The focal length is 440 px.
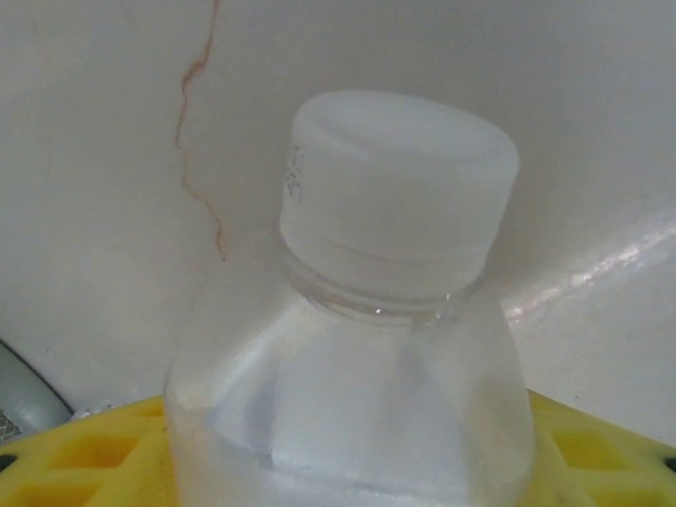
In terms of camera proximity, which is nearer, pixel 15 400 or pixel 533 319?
pixel 533 319

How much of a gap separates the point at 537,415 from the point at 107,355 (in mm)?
136

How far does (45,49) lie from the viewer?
0.093 metres

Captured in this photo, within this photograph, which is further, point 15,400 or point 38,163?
point 15,400

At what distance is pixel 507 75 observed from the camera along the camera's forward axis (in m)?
0.076

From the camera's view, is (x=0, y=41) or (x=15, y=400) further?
(x=15, y=400)

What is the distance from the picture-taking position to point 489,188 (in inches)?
3.34

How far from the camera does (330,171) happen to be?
8.6 centimetres

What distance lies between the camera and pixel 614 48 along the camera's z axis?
0.232 feet

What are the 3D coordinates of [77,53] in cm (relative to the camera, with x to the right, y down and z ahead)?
(-5.6, -4.3, 9.1)

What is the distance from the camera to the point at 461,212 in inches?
3.40

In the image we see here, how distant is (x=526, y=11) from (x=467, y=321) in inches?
2.39

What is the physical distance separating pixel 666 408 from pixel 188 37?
0.139 meters

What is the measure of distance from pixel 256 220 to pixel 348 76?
0.040 metres

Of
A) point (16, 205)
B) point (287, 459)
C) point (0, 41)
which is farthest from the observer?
point (16, 205)

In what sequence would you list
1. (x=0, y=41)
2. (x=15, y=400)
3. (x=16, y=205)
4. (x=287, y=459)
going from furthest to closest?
(x=15, y=400), (x=16, y=205), (x=0, y=41), (x=287, y=459)

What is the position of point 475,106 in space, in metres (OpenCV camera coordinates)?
(0.025, -0.027, 0.080)

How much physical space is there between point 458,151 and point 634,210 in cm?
3.6

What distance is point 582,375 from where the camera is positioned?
10.8cm

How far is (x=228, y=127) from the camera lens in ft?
0.305

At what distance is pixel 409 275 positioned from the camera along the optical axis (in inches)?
3.61

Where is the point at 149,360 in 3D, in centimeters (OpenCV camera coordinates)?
(-6.3, 3.6, 14.5)

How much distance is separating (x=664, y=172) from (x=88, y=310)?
15.5cm
